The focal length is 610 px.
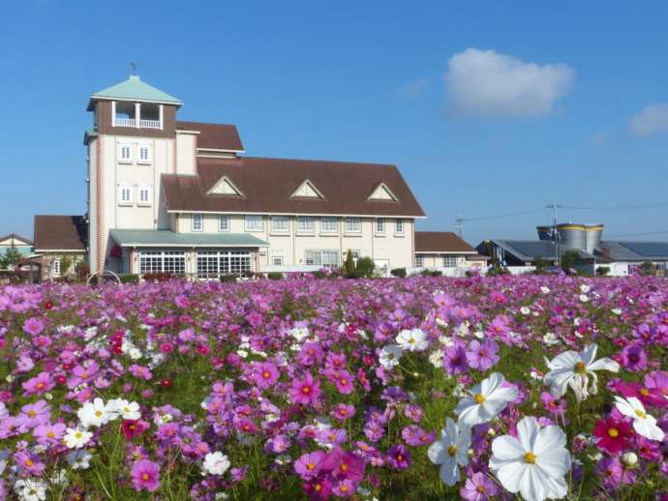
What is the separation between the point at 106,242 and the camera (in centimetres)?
3825

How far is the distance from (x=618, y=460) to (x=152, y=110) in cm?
4307

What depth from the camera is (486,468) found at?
143cm

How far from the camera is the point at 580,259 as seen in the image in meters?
55.7

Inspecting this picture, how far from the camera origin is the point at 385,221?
141 feet

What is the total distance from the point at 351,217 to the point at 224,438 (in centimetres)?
3973

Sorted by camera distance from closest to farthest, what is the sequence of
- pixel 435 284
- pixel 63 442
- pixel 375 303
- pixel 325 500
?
pixel 325 500
pixel 63 442
pixel 375 303
pixel 435 284

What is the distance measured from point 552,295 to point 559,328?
251cm

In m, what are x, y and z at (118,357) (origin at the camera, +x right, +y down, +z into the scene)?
(-1.33, 0.66, 3.80)

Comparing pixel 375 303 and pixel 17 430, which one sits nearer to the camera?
pixel 17 430

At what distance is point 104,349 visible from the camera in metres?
3.39

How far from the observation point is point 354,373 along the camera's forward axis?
3420 millimetres

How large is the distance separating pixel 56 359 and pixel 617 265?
193ft

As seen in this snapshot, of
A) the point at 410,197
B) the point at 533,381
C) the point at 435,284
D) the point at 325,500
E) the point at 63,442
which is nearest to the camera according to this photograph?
the point at 325,500

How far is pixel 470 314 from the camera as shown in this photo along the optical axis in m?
3.11

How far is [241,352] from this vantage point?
354cm

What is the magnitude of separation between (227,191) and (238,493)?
38334 millimetres

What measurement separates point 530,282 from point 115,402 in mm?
6985

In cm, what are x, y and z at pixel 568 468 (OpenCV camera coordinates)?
(41, 38, 108)

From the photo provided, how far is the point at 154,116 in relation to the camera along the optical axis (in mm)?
41469

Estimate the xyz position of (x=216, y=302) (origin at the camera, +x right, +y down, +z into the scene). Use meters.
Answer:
(-1.24, 0.55, 6.47)

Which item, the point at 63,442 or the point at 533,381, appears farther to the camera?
the point at 533,381

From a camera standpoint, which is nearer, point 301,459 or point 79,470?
point 301,459
